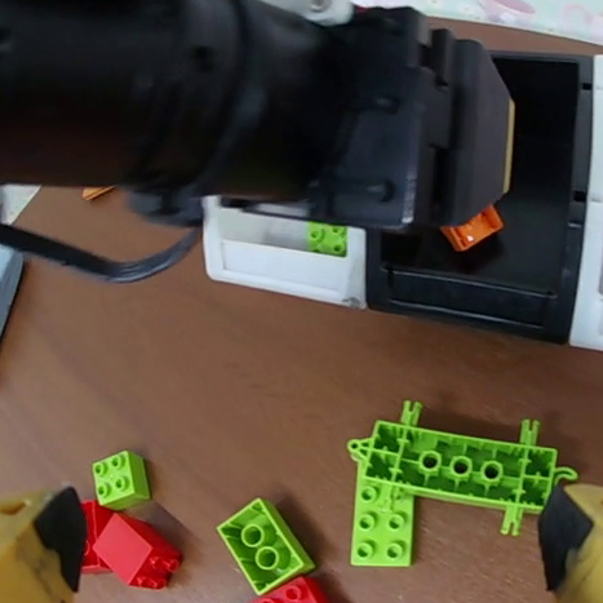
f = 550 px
Q1. If a person described the red block at (134, 550) as being to the left of the green four-stud brick at (265, 544) here, did they get it right?
[A] yes
[B] no
A1. [A]

Q2. From the camera's viewpoint, on which side of the red block at (134, 550) is the green four-stud brick at (265, 544) not located: right or left?
[A] right
[B] left
A2. [B]

Q3. If this photo were cropped to just its right half, would most of the small green cube at (123, 478) survive the crop?
[A] no
[B] yes
A3. [A]

